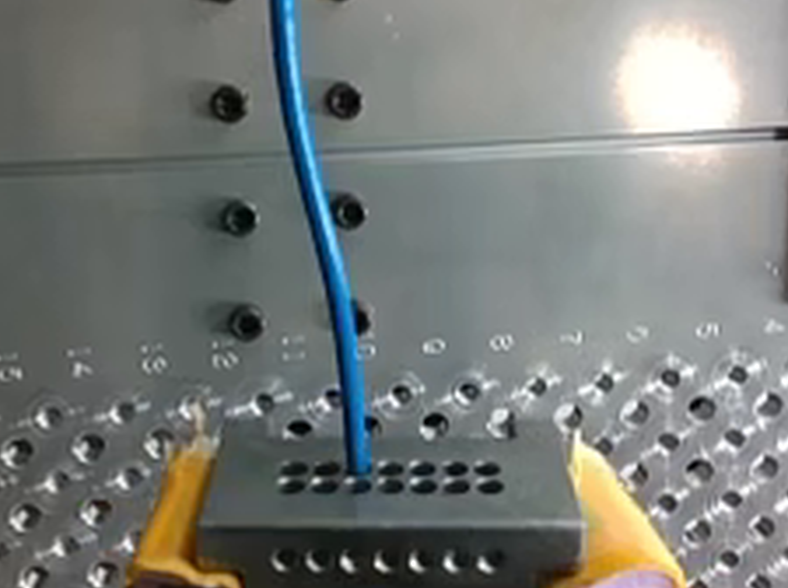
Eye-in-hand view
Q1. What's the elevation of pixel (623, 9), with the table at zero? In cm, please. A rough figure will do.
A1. 0 cm

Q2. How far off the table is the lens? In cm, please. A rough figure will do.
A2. 29 cm

